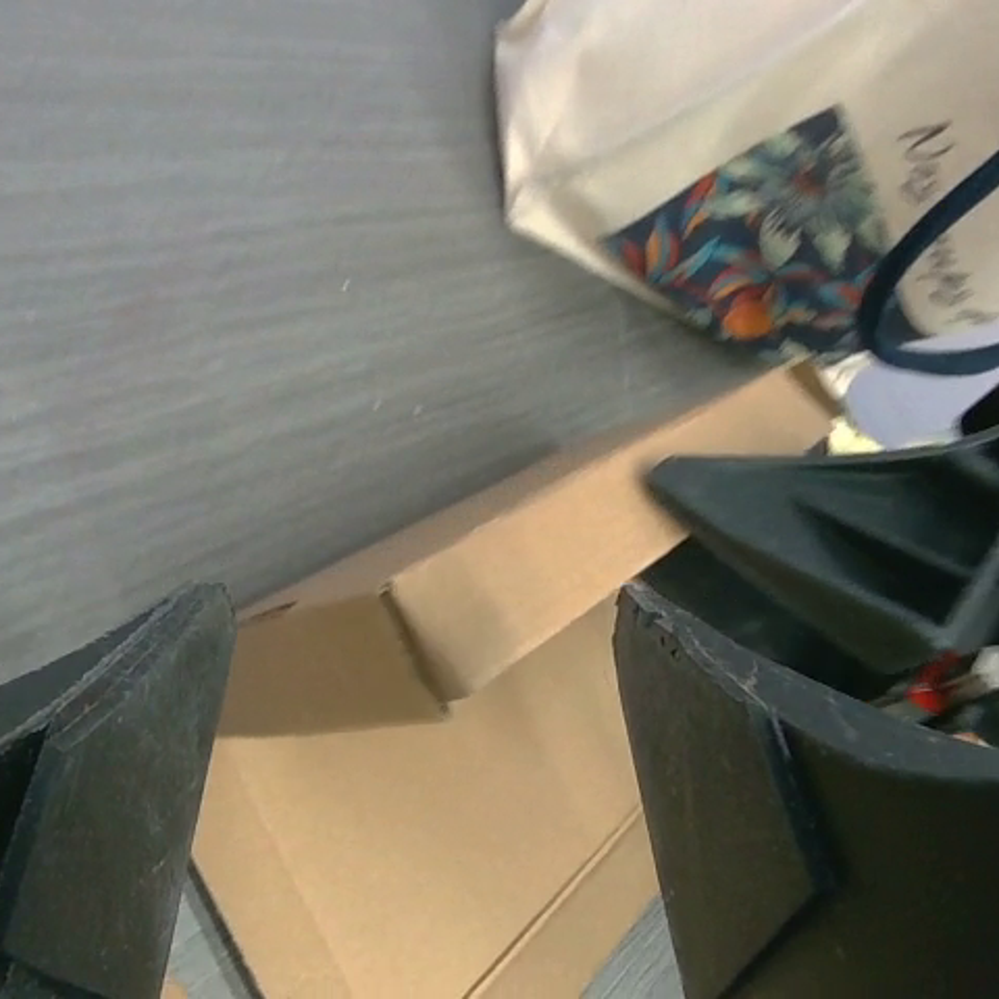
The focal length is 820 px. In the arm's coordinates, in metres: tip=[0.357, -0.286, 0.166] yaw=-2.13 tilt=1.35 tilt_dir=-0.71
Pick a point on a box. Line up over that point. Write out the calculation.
Box: pixel (421, 827)
Where the gripper would land: (157, 720)
Offset right in the picture: about 0.103 m
Offset up in the picture: about -0.029 m
Picture right, in the arm's axes = (cos(yaw), sin(yaw)) = (cos(-2.13), sin(-2.13)) = (-0.531, -0.848)
Picture up, in the arm's axes = (-sin(yaw), cos(yaw)) = (0.848, -0.531)
Move = offset right * picture right + offset up * picture up = 0.103 * (-0.531, -0.848) + (-0.029) * (0.848, -0.531) = (-0.079, -0.072) m
New position = tip + move = (0.357, -0.286) + (-0.079, -0.072) = (0.278, -0.358) m
Distance to move = sqrt((-0.079)^2 + (-0.072)^2) = 0.107 m
Lined up already (within 0.02 m)? 0.107 >= 0.02, so no
